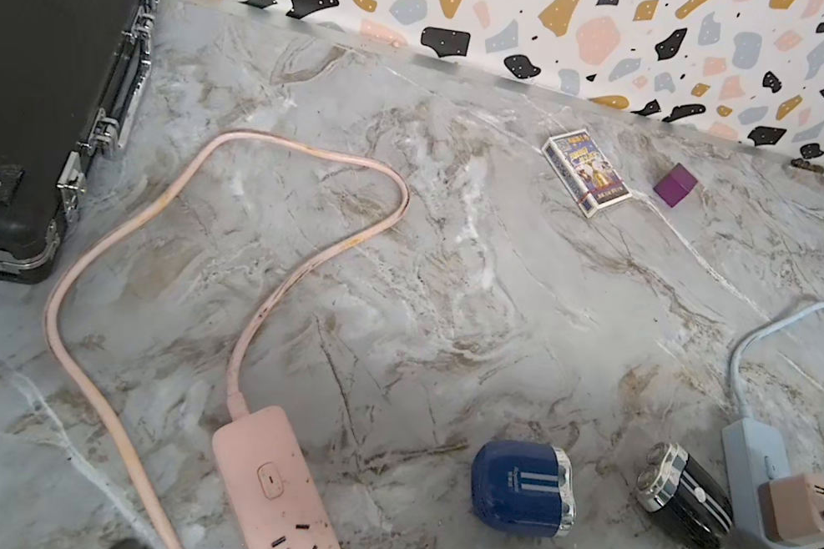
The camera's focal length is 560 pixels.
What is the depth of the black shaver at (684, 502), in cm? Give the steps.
Physical size ~ 5.4 cm
Edges: (660, 527), (711, 475)
Size in pixels = sqrt((711 - 660)**2 + (527 - 475)**2) = 73 px
Distance = focal length * physical size / size in pixels = 560 * 5.4 / 73 = 41.4 cm
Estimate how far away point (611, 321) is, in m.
0.514
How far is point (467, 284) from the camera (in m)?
0.472
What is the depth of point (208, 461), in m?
0.334
